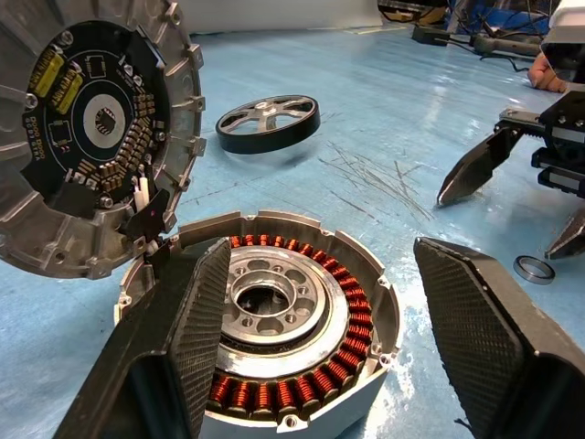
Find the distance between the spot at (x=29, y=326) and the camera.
13.5 centimetres.
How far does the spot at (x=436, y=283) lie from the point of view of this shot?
Around 9.4 centimetres.
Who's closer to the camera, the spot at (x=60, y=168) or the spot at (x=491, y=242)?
Pretty sure it's the spot at (x=60, y=168).
